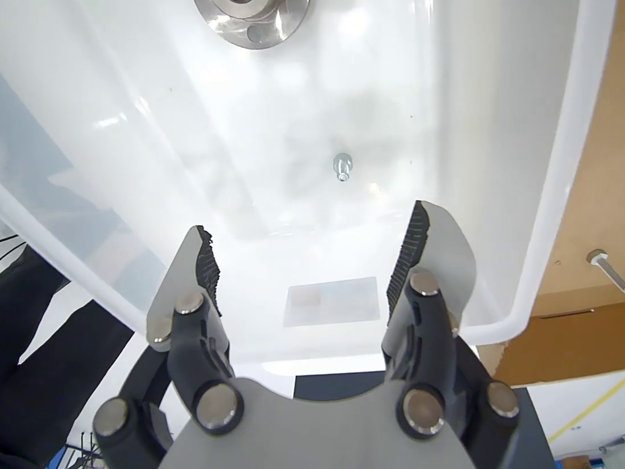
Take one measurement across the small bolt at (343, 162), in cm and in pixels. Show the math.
Actual size ≈ 1.8 cm
Opposite edges: (343, 152), (343, 181)
Size in the image = 181 − 152 = 29 px
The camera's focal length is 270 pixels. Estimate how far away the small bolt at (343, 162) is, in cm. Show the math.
Distance = focal length × actual size / size in the image = 270 × 1.8 / 29 = 16.8 cm
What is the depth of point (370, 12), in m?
0.13
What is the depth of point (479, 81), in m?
0.14
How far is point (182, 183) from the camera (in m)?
0.20
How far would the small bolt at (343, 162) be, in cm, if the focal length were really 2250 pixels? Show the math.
Distance = focal length × actual size / size in the image = 2250 × 1.8 / 29 = 139.7 cm
